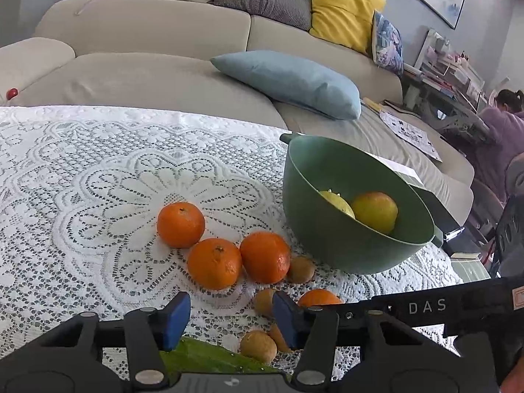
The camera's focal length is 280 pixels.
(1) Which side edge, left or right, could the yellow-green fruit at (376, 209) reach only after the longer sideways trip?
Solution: left
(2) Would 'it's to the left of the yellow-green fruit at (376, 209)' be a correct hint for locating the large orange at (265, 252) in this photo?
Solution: yes
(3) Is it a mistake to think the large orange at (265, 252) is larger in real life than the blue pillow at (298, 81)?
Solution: yes
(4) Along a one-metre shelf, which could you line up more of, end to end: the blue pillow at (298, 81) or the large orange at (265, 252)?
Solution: the large orange
